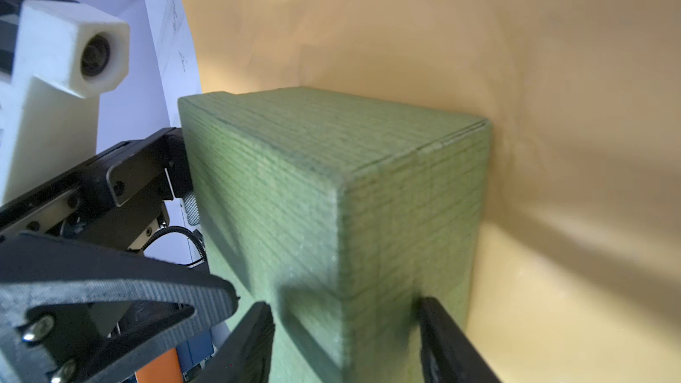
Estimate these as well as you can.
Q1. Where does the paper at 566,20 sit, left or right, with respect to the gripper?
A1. Right

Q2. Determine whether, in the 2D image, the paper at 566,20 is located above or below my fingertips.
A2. Above

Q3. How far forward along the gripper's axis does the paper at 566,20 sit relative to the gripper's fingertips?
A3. Around 0.031 meters

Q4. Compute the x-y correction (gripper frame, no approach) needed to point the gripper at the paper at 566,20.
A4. 0.066 meters right / 0.082 meters up

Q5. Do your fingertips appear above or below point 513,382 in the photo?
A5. Above

